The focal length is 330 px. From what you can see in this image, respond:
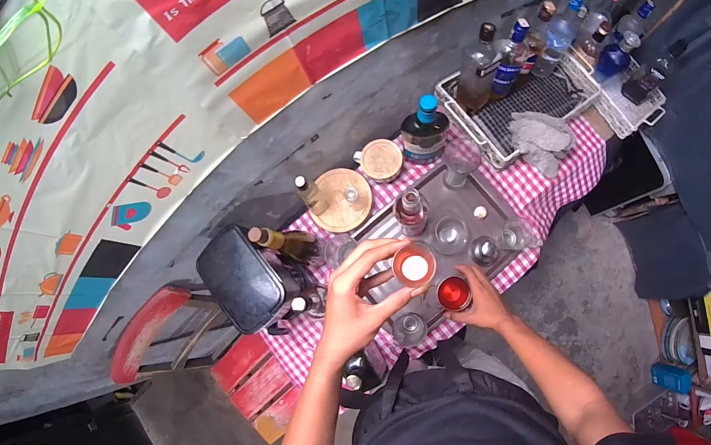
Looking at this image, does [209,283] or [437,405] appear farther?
[209,283]

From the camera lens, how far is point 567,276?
137.6cm

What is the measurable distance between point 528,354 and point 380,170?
1.718 feet

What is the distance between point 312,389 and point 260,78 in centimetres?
42.0

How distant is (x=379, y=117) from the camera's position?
0.76 metres

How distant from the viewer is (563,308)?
1.34 m

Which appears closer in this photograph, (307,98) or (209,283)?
(307,98)

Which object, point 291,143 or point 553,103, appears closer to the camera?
point 291,143

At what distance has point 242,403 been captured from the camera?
1072 mm

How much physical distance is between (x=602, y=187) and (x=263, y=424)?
183.3 cm

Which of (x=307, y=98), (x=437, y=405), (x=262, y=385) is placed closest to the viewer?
(x=437, y=405)

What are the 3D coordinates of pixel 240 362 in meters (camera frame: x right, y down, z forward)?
(-0.451, 0.508, 1.102)

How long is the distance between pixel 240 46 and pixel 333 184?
19.21 inches

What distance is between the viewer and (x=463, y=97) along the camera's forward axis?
0.74 meters

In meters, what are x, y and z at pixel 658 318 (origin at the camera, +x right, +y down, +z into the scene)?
(1.717, 0.537, 1.215)

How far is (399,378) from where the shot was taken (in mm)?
506

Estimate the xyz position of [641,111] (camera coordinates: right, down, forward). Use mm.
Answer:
(893, -388, 708)

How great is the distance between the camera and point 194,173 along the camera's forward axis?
49.6 centimetres

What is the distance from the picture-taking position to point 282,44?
39.2 centimetres

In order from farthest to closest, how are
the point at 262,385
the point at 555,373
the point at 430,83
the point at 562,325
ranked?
the point at 562,325 > the point at 262,385 > the point at 430,83 > the point at 555,373

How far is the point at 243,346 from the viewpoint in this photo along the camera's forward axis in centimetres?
111.5

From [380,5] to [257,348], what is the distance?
3.597 ft

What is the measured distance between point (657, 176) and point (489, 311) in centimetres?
102.6
